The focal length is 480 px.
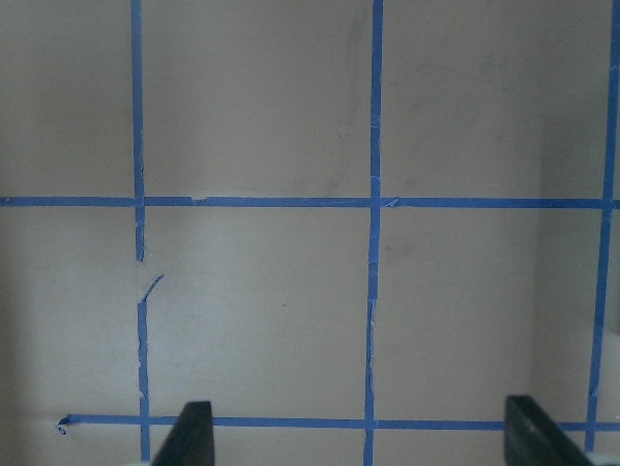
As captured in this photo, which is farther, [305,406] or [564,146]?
[305,406]

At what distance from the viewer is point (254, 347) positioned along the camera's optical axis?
52.1 centimetres

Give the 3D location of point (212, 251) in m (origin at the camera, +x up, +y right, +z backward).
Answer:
(-0.019, -0.103, -0.513)

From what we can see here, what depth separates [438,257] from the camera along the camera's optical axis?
50.2cm

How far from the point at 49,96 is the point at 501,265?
1.650 feet

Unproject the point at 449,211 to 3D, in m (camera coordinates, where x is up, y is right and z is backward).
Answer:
(0.022, 0.145, -0.497)

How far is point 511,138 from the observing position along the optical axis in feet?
1.595

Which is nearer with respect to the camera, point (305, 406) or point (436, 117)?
point (436, 117)

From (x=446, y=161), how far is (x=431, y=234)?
7.7 cm

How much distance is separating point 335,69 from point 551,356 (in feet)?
1.235

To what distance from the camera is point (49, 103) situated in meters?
0.506

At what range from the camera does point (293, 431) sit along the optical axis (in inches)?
20.79

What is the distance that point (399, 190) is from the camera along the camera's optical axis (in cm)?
49.7

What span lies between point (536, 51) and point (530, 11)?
3.9 cm

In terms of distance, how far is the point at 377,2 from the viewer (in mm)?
480

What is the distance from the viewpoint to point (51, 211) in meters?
0.517

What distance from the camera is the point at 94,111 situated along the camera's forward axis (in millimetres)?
504

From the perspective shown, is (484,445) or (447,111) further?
(484,445)

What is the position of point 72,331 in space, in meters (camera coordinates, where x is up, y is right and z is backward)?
(-0.108, -0.258, -0.529)

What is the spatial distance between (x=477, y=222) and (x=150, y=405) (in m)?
0.405

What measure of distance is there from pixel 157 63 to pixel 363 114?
8.54 inches
